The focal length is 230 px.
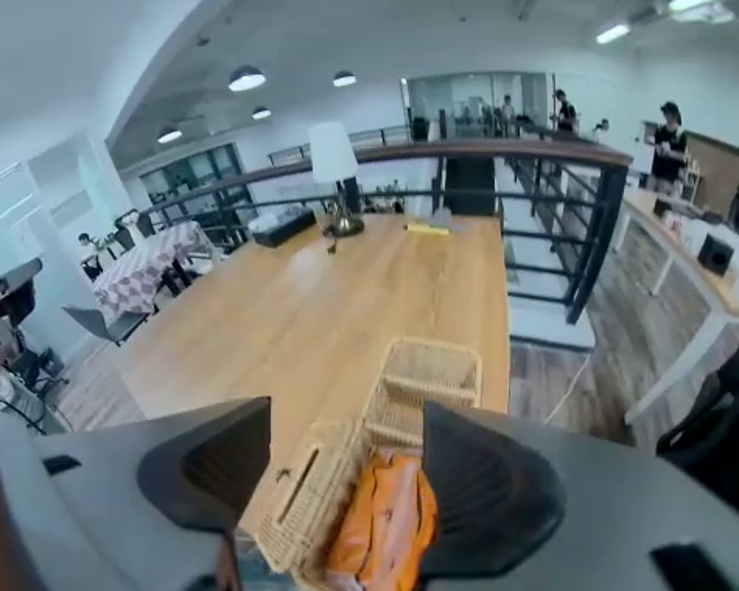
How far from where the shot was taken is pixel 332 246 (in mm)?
773

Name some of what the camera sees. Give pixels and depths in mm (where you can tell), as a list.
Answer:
- wicker container (430,366): 338 mm
- orange packet (386,520)

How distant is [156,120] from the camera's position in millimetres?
3100

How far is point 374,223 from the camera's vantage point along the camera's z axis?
0.90 metres

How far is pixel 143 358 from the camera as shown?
1.588ft

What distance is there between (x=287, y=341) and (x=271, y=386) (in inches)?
4.42

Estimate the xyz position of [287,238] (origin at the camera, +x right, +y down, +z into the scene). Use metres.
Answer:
(-0.334, -0.232, 0.905)

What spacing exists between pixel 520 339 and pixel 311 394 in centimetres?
131.8

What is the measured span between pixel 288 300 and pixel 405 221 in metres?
0.53

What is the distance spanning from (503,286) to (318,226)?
0.75m

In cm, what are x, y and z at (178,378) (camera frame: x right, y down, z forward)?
(-43.8, 19.8, 42.9)

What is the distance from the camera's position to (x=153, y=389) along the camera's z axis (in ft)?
1.32

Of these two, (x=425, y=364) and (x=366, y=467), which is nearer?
(x=366, y=467)

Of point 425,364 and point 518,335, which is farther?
point 518,335

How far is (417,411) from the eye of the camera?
31.5 centimetres

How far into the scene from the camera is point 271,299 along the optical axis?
616mm

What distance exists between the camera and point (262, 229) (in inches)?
33.41
